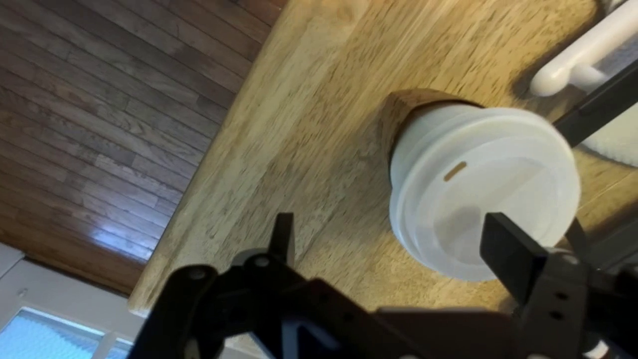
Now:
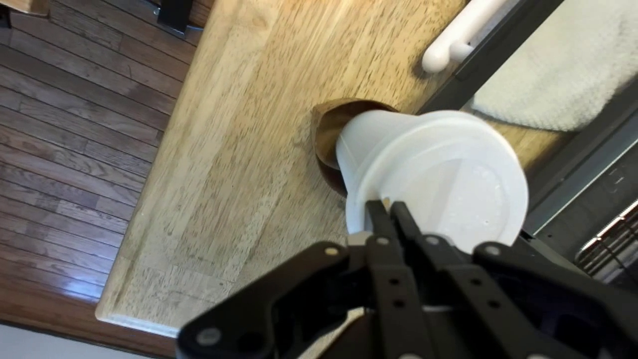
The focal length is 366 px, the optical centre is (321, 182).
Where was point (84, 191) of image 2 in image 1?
[122, 147]
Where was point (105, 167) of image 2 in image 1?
[144, 127]
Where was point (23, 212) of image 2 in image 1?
[64, 161]
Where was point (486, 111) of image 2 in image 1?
[593, 147]
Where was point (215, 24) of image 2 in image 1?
[292, 12]
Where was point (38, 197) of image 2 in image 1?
[79, 148]
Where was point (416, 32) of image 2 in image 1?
[527, 43]
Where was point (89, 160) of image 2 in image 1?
[129, 117]
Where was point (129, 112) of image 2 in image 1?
[172, 74]
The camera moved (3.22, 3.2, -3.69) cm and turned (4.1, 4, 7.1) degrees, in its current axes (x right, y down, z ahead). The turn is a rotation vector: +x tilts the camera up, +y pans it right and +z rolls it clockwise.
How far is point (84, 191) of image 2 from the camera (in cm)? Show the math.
In image 1: (122, 147)
Lens distortion: small
Corrected for the turn = (122, 147) rotated by (-4.1, -4, -7.1) degrees = (87, 200)
Disparity in y = 200 - 191 = 9 px, too small to triangulate
Depth ≈ 126.5 cm
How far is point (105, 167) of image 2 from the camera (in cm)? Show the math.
In image 1: (144, 127)
Lens distortion: small
Corrected for the turn = (144, 127) rotated by (-4.1, -4, -7.1) degrees = (109, 176)
Disparity in y = 176 - 167 = 9 px, too small to triangulate
Depth ≈ 124.8 cm
